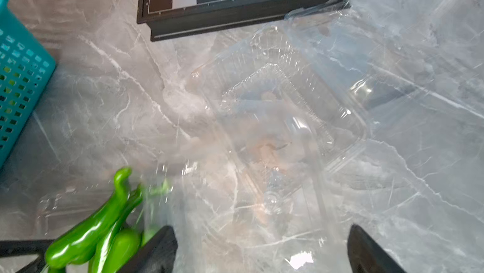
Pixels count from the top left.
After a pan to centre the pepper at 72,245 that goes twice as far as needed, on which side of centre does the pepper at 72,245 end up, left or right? Right.
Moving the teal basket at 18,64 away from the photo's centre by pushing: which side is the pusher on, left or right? Right.
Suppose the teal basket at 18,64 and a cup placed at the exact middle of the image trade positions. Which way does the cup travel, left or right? Left.
